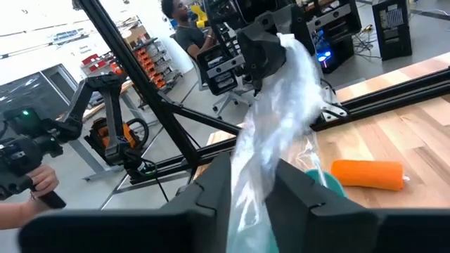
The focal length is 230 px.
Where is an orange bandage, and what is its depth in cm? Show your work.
Pixel: (367, 173)
Opposite edges: (366, 187), (368, 160)
Apparent size = sqrt((368 - 366)^2 + (187 - 160)^2) = 27 px
Real size: about 4.5 cm
Distance = focal length * real size / apparent size = 230 * 4.5 / 27 = 38.3 cm
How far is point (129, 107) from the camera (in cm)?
388.3
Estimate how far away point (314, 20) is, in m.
0.24
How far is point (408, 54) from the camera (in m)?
2.17
